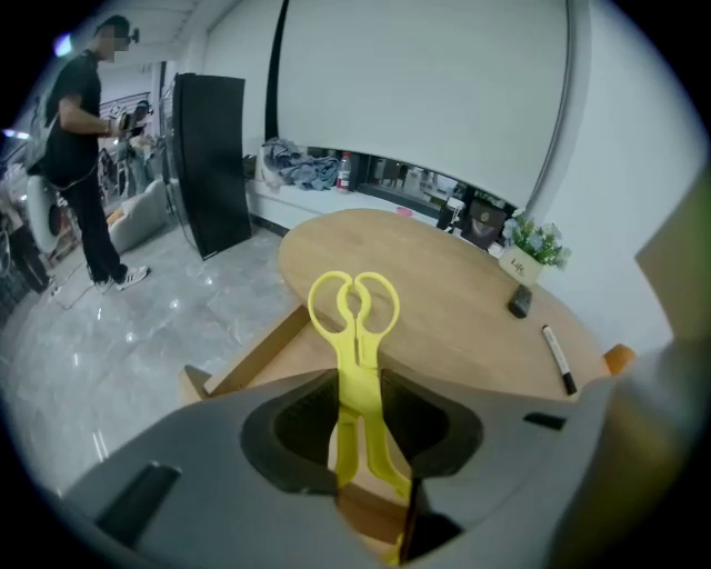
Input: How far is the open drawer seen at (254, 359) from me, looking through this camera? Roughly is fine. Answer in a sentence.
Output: The estimated depth of the open drawer seen at (254, 359) from the camera is 202 mm.
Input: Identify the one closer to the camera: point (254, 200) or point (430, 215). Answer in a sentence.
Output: Looking at point (254, 200) and point (430, 215), what sits nearer the lens is point (430, 215).
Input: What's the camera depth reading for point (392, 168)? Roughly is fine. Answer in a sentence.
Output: The distance between the camera and point (392, 168) comes out to 990 mm.
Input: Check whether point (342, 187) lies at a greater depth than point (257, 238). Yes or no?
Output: no
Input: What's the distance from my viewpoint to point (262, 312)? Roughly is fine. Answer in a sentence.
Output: Point (262, 312) appears at a camera distance of 681 mm.
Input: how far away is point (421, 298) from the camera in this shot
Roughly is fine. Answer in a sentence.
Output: The scene depth at point (421, 298) is 237 mm.
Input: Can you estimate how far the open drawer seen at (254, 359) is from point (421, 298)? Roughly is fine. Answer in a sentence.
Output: From point (421, 298) to the open drawer seen at (254, 359) it is 255 mm.
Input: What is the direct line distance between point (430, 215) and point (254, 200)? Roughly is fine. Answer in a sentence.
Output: distance from point (430, 215) to point (254, 200) is roughly 1254 mm
